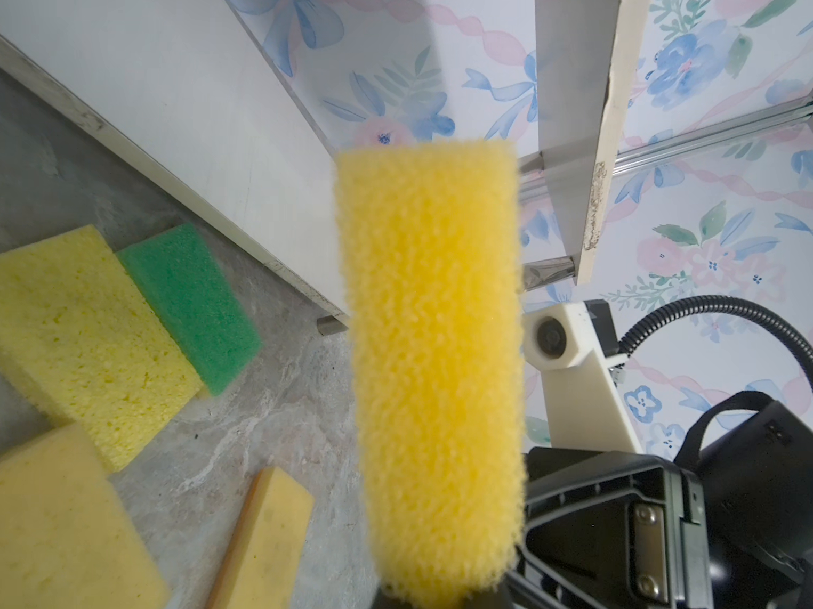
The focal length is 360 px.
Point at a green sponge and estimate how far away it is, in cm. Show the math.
Position in the image: (169, 265)
Edges: (164, 325), (228, 284)
Apparent size = √((228 - 164)² + (325 - 284)²) = 76 px
True size ≈ 6.1 cm
Depth = focal length × true size / apparent size = 360 × 6.1 / 76 = 28.9 cm
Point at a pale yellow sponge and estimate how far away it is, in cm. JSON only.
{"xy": [49, 307], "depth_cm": 19.2}
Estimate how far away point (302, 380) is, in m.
0.423
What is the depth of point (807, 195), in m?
0.720
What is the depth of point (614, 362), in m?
0.188
